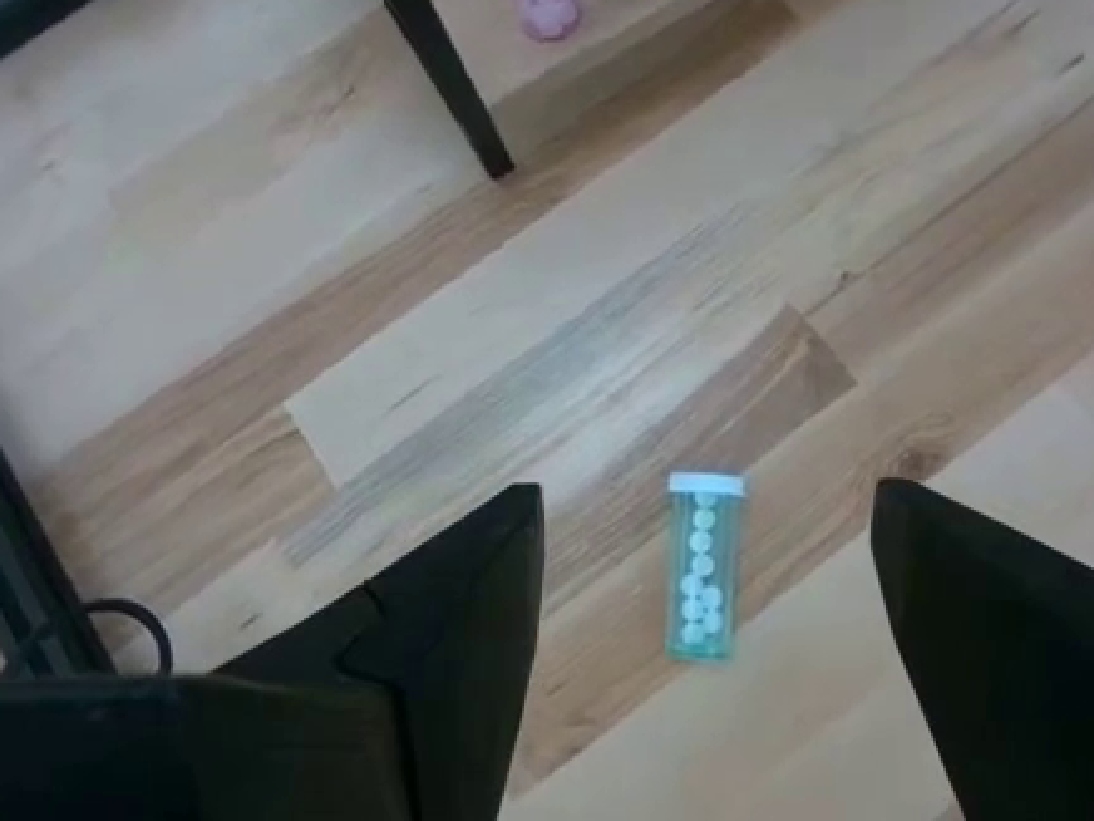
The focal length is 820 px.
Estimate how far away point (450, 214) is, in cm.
34.0
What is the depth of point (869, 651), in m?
0.286
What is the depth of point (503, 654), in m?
0.084
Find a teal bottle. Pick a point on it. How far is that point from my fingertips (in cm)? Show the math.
Where the fingertips would meet: pixel (707, 519), depth ≈ 11.0 cm
Teal bottle: pixel (698, 563), depth ≈ 28.3 cm
Forward = object depth - fingertip depth = 28.3 - 11.0 = 17.3 cm
Right of the fingertips ≈ 1.3 cm
Down from the fingertips ≈ 4.6 cm
Total distance = sqrt(forward^2 + right^2 + down^2) = sqrt(17.3^2 + 1.3^2 + 4.6^2) = 17.9 cm
